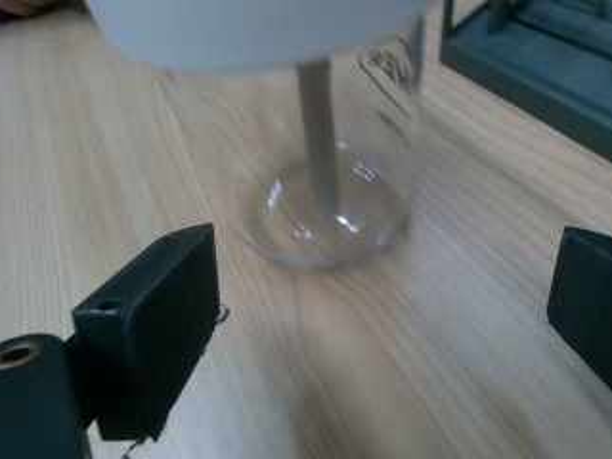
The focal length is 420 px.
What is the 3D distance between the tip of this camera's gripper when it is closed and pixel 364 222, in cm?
4.5

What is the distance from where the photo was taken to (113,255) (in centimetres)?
17.1

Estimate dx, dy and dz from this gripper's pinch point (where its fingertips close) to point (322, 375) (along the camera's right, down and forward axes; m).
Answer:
(-0.013, 0.038, 0.014)

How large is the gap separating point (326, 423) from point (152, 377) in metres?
0.06

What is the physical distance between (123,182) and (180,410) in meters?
0.12

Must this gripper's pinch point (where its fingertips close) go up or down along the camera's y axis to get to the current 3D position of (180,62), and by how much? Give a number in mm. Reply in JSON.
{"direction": "up", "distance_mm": 37}

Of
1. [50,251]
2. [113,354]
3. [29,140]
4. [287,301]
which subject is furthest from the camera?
[29,140]

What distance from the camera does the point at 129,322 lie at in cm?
6.3

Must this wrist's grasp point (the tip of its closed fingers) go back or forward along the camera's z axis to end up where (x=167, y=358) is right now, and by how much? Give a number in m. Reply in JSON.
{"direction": "back", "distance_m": 0.038}

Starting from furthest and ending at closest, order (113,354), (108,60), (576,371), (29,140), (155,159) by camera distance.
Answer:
(108,60) > (29,140) > (155,159) > (576,371) > (113,354)

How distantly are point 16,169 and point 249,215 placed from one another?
14.1cm

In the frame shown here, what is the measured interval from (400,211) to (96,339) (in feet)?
0.39

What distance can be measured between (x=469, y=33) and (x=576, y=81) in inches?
2.47

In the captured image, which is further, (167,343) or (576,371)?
(576,371)

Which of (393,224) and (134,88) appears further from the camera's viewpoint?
(134,88)

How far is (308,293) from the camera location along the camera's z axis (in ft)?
0.47

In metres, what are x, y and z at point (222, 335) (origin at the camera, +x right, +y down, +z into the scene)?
(-0.027, 0.035, 0.140)

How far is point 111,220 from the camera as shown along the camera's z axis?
184 millimetres

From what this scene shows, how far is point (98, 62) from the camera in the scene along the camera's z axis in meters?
0.28

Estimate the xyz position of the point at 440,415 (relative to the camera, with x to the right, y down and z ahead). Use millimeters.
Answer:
(37, 52, 112)

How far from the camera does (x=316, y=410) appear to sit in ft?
0.39

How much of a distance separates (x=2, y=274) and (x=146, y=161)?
0.07 m

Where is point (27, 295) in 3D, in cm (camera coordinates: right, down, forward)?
(-10.4, 2.5, 16.6)

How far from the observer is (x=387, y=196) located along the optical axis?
0.16m

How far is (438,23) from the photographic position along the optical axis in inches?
9.72

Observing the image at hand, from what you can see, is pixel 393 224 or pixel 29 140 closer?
pixel 393 224

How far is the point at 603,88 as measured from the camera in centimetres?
16.1
